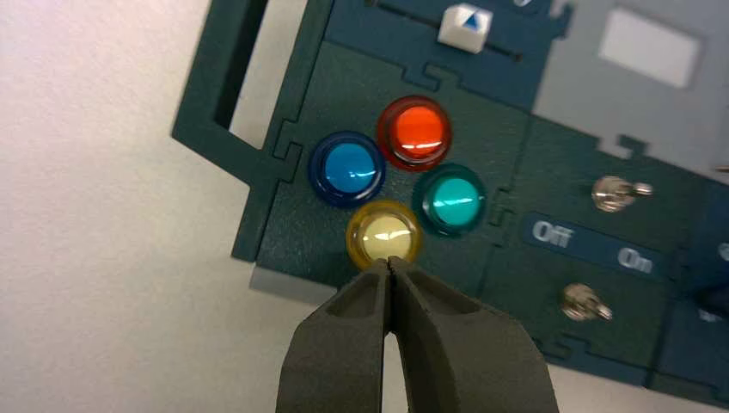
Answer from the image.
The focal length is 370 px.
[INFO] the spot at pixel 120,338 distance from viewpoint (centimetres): 15.6
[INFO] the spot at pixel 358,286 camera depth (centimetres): 10.7
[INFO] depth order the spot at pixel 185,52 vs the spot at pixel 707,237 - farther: spot at pixel 707,237
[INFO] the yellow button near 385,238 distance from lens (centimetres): 15.4
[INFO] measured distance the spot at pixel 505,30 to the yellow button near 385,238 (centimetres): 10.8
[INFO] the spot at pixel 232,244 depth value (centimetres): 16.1
